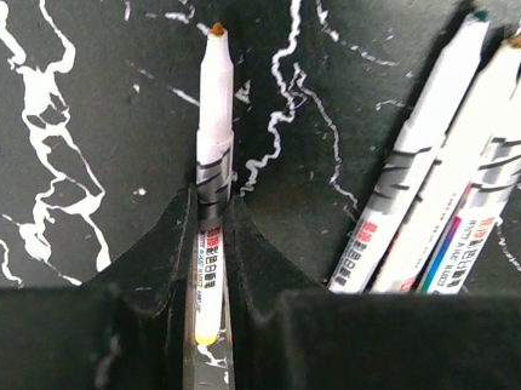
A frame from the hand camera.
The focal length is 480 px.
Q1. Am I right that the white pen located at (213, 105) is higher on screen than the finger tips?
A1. Yes.

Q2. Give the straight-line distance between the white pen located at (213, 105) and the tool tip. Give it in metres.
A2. 0.038 metres.

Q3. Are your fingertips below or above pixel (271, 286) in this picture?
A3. Above.

